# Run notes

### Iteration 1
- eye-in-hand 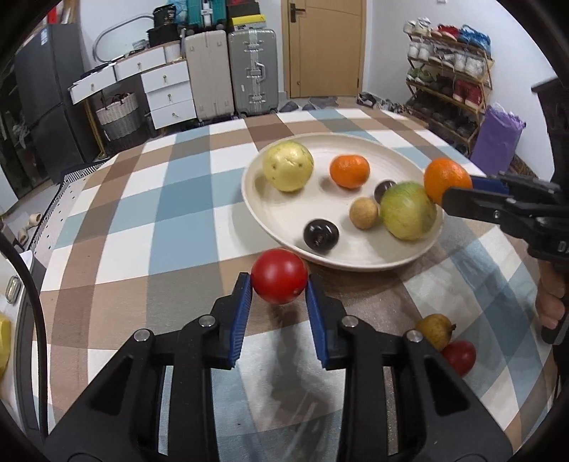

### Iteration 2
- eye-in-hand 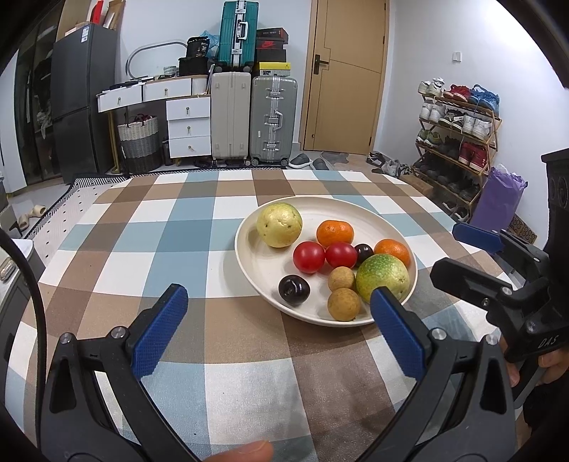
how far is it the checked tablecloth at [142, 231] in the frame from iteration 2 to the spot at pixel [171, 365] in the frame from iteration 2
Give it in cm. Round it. 22 centimetres.
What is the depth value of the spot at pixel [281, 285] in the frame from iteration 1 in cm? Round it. 12 centimetres.
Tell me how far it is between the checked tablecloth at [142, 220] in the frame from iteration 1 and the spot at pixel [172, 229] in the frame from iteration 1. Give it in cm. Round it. 5 centimetres.
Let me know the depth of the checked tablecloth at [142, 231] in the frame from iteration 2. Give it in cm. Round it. 29 centimetres.
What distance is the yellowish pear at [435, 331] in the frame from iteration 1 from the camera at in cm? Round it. 11 centimetres.
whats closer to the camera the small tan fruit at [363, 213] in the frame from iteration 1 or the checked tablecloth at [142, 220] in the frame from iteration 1 The small tan fruit.
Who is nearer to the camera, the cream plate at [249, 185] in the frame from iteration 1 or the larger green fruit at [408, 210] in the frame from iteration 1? The larger green fruit.
